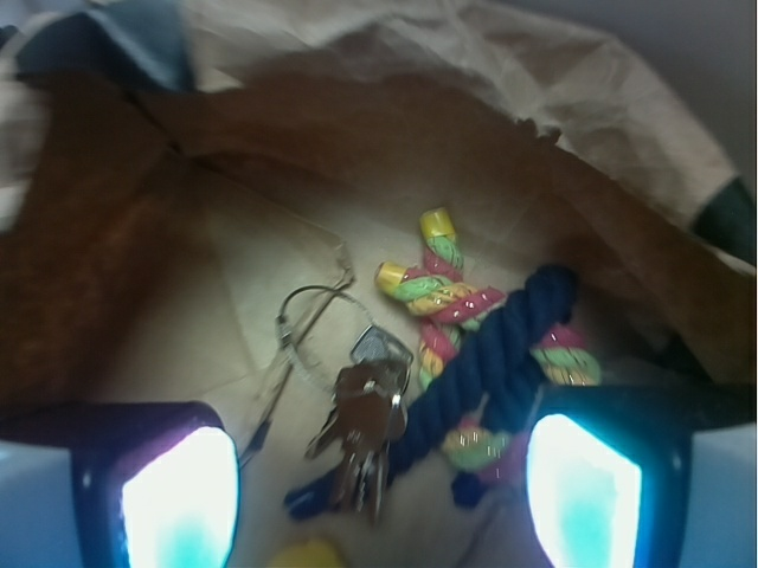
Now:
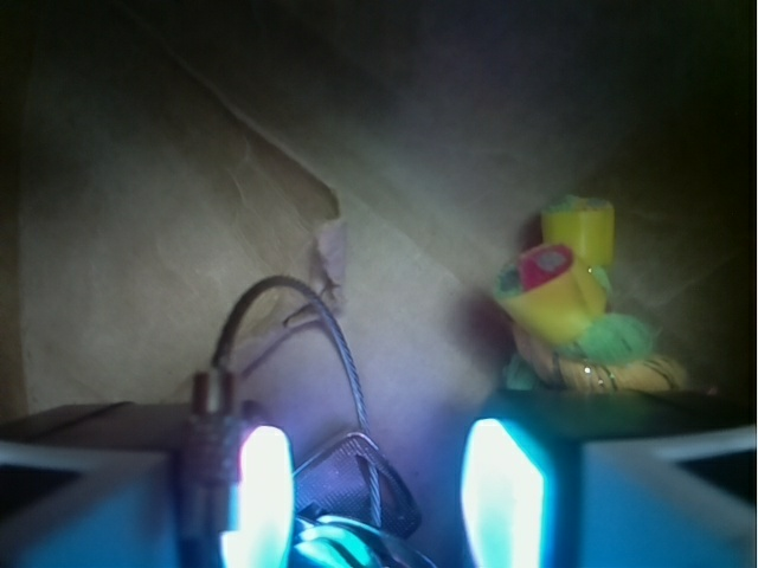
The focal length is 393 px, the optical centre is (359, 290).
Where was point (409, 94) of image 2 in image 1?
[358, 184]
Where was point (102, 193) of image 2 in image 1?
[252, 259]
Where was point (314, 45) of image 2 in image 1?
[316, 176]
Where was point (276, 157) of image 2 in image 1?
[313, 226]
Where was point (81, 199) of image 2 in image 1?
[245, 263]
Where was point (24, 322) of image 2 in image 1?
[237, 314]
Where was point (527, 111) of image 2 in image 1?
[405, 178]
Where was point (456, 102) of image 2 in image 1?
[377, 183]
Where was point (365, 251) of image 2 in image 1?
[359, 253]
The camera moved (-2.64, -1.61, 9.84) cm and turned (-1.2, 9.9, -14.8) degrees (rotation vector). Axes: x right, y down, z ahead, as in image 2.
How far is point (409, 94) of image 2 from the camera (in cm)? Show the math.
In image 1: (358, 184)
Lens distortion: small
With the camera's turn undone = (358, 184) rotated by (1.2, -9.9, 14.8) degrees = (319, 169)
Shift in x = 319 - 409 = -90 px
Pixels from centre = 319 - 359 = -40 px
Depth = (focal length * move right - pixels from centre * move ahead) / shift = (393 * (-2.64) - (-40) * 9.84) / (-90) = (-1037.52 - (-393.6)) / (-90) = -643.92 / (-90) = 7.2 cm
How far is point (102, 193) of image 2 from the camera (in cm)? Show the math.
In image 1: (252, 259)
Lens distortion: too large to triangulate
Depth ~ 6.7 cm
